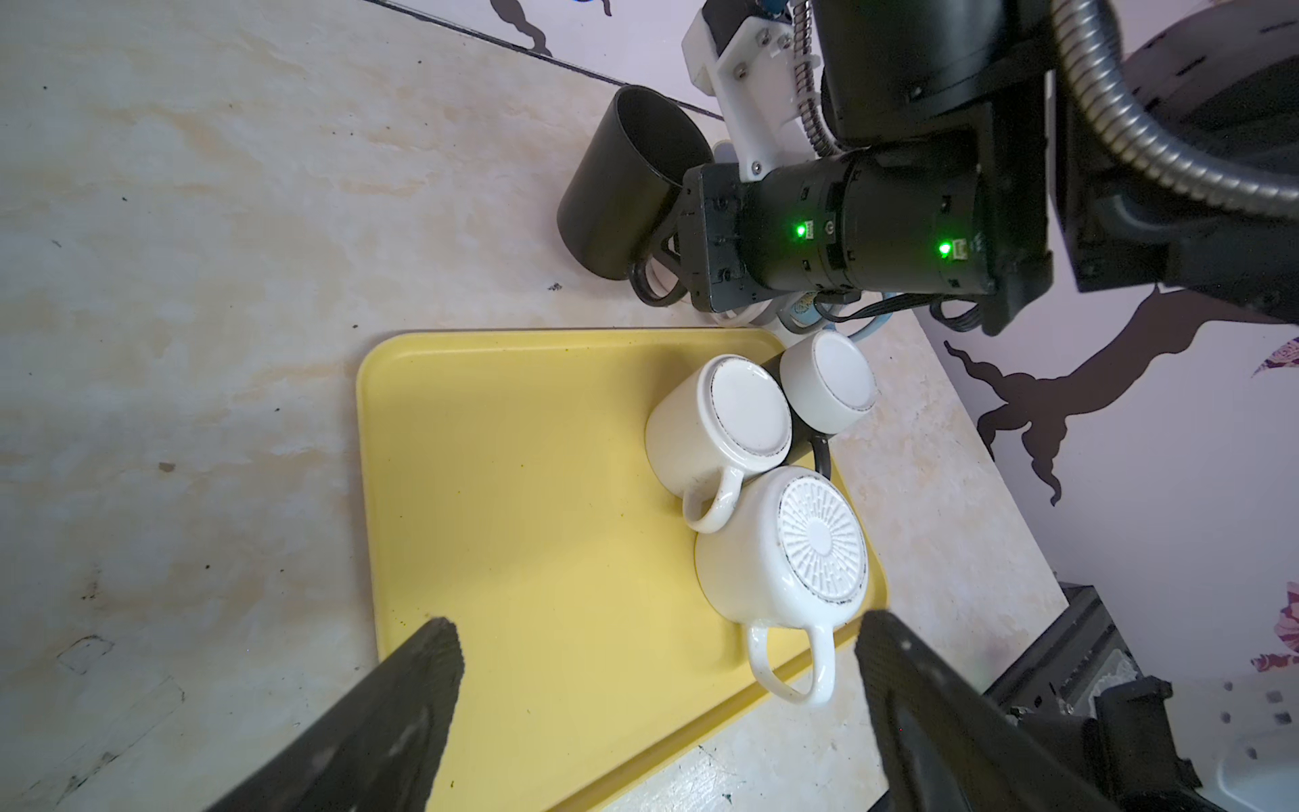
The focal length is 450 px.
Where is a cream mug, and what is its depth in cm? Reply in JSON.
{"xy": [782, 565], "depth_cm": 26.2}
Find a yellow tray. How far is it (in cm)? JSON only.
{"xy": [534, 539], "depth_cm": 28.5}
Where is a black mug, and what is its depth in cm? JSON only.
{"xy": [611, 249], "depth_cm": 32.7}
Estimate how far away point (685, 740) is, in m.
0.272
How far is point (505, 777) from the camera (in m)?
0.230
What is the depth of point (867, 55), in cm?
14.0
